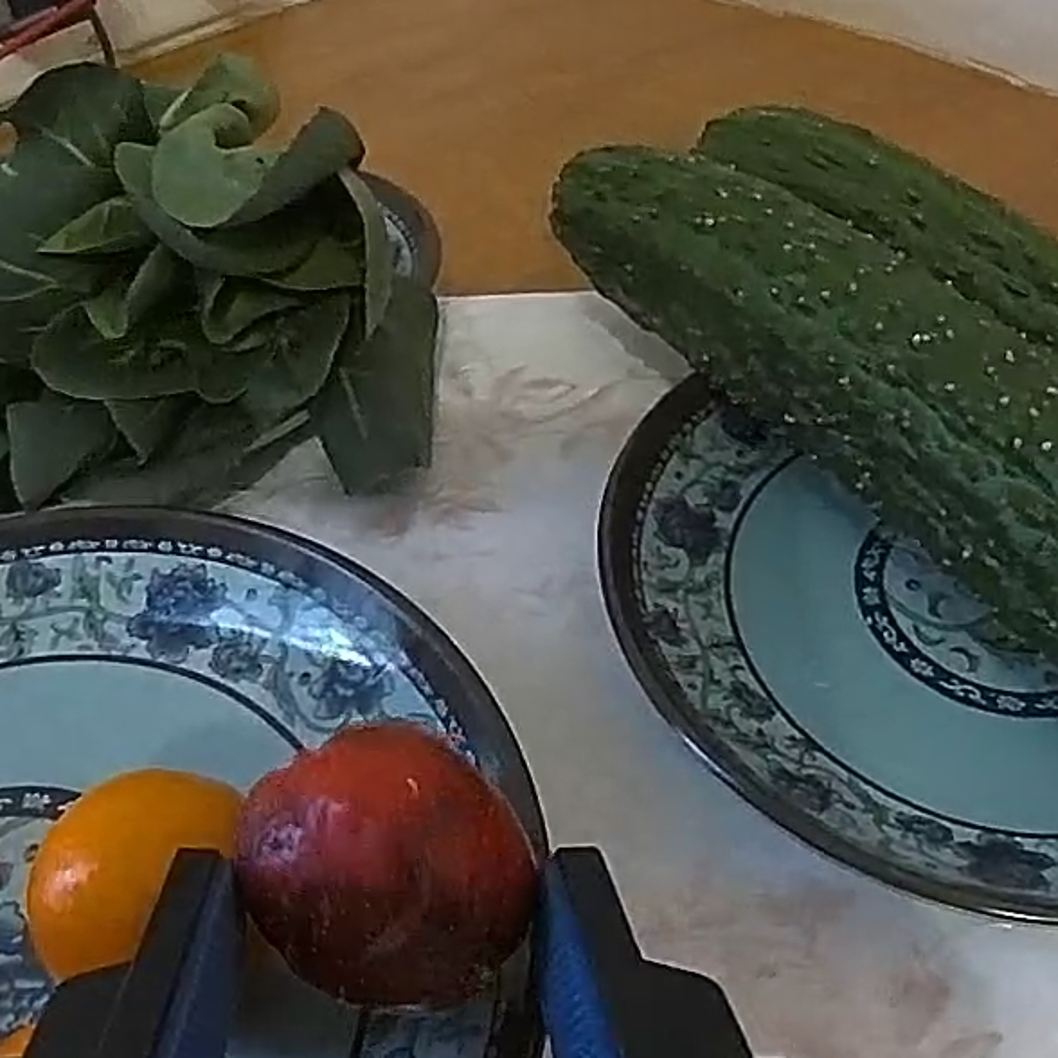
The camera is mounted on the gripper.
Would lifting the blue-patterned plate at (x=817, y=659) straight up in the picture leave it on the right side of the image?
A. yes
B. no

A

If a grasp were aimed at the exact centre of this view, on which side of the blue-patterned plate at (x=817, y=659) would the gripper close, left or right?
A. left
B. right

A

